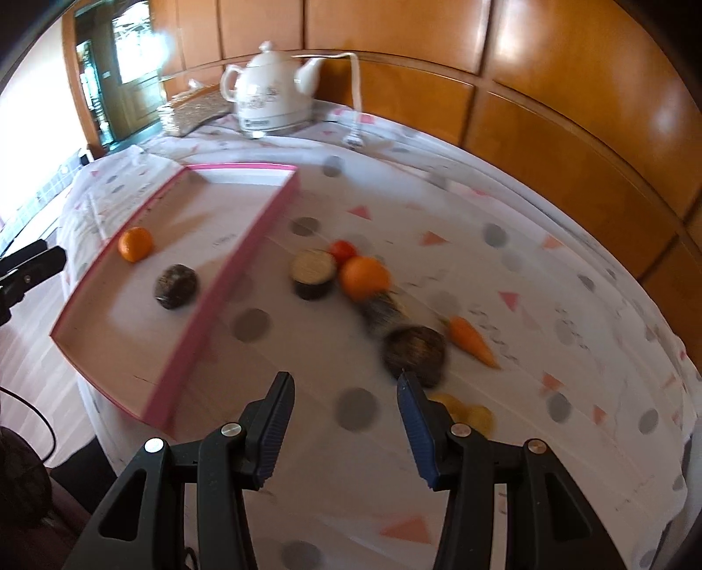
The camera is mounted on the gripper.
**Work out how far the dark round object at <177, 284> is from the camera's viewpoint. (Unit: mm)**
approx. 191 millimetres

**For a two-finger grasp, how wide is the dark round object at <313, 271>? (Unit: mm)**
approx. 35 millimetres

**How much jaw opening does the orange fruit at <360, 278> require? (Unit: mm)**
approx. 36 millimetres

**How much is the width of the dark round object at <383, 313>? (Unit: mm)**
approx. 30 millimetres

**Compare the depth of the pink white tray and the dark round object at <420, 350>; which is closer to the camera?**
the dark round object

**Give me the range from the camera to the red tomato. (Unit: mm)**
approx. 222 millimetres

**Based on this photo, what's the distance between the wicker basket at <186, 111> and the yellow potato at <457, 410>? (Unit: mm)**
approx. 767 millimetres

